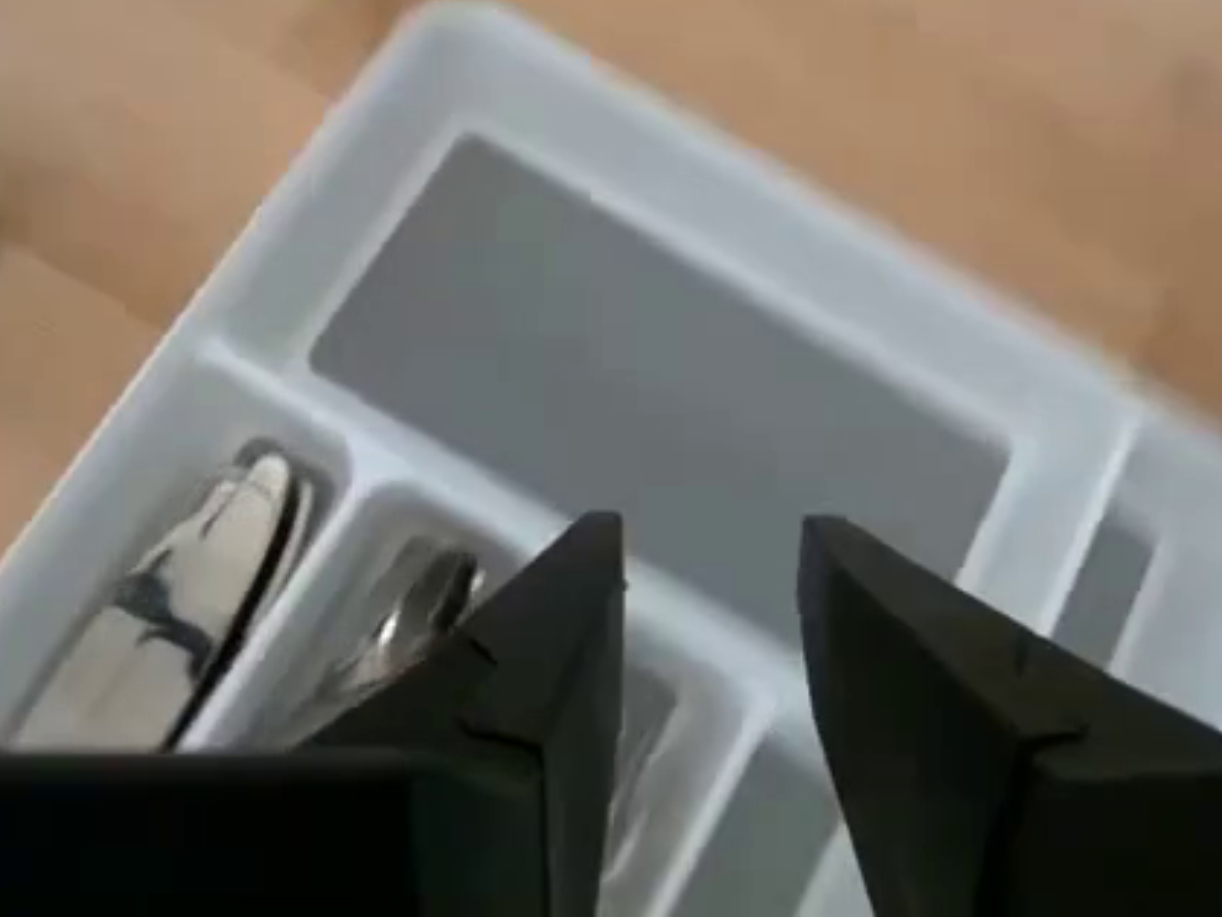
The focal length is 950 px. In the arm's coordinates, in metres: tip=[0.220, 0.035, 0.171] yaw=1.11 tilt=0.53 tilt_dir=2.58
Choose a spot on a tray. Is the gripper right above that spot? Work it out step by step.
Tray: at (670, 423)
Spot straight below the gripper: (632, 552)
Gap right in the image ≈ 0.012 m
Gap up in the image ≈ 0.041 m
Image right, in the arm's axes = (cos(yaw), sin(yaw)) = (cos(1.11), sin(1.11)) = (0.445, 0.896)
Image up, in the arm's axes = (-sin(yaw), cos(yaw)) = (-0.896, 0.445)
Move = gap right × image right + gap up × image up = 0.012 × (0.445, 0.896) + 0.041 × (-0.896, 0.445) = (-0.031, 0.029) m
Target = tip + move = (0.220, 0.035) + (-0.031, 0.029) = (0.189, 0.064) m
Distance to move = √((-0.031)² + 0.029²) = 0.042 m
Lined up (within 0.02 m)? 0.042 ≥ 0.02, so no
